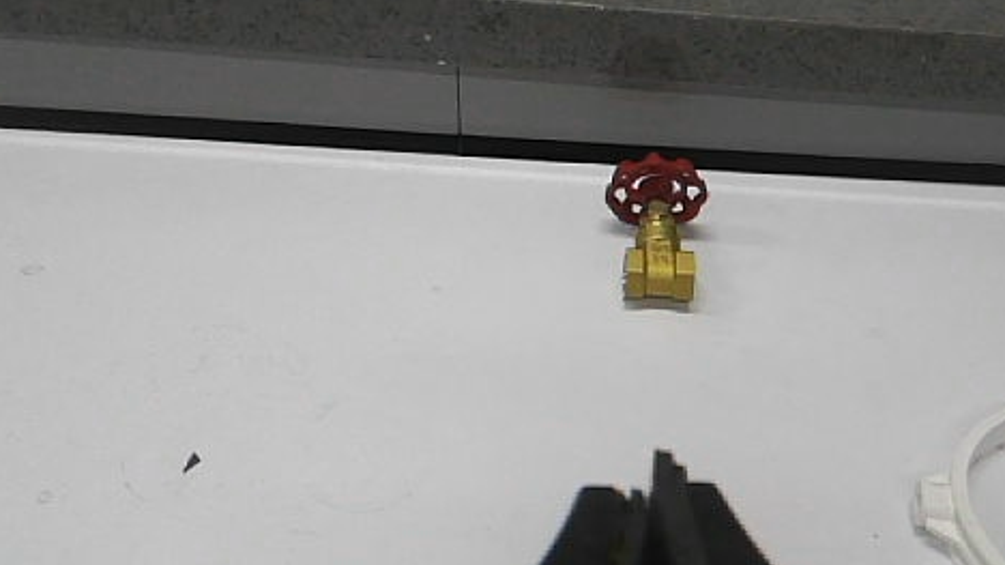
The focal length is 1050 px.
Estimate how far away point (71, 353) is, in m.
0.45
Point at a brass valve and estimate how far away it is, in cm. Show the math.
Location: (658, 192)
Opposite edges: (651, 298), (657, 156)
Apparent size = sqrt((657 - 651)^2 + (298 - 156)^2) = 142 px
True size: about 7.4 cm
Distance from the camera = focal length * true size / apparent size = 1050 * 7.4 / 142 = 54.7 cm
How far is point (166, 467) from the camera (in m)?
0.41
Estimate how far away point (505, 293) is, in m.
0.51
